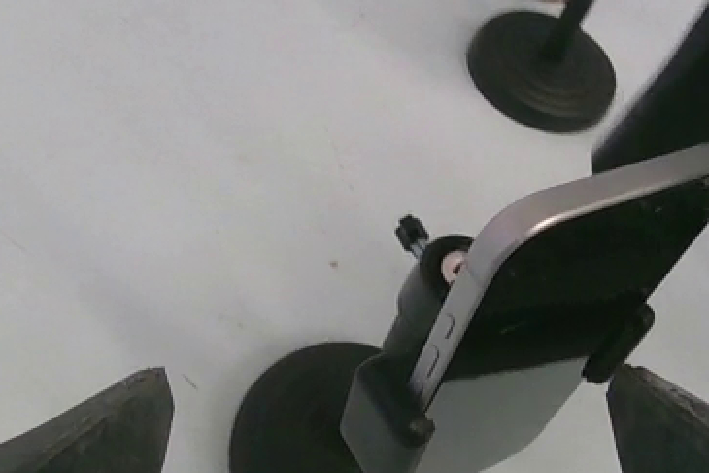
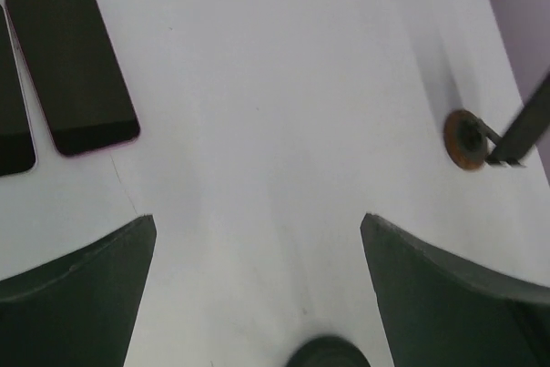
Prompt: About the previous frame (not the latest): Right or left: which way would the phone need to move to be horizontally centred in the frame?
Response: Left.

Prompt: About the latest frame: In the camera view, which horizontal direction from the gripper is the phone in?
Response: Left.

